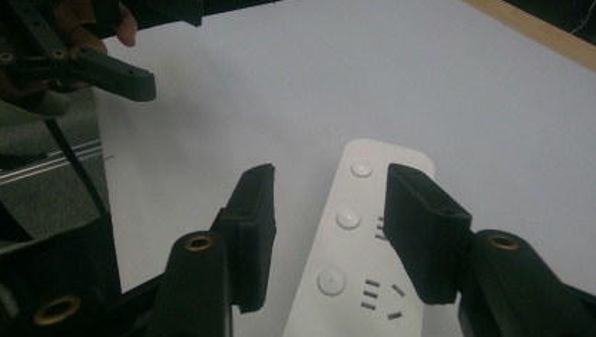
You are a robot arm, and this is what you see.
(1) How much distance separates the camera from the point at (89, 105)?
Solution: about 132.6 centimetres
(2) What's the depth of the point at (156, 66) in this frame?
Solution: about 35.8 centimetres
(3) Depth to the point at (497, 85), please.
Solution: about 34.0 centimetres
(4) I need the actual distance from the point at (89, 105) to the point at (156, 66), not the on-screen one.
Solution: about 122.4 centimetres
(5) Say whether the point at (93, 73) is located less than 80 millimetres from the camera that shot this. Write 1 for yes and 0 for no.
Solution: 0
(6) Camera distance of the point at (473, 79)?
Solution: about 34.6 centimetres
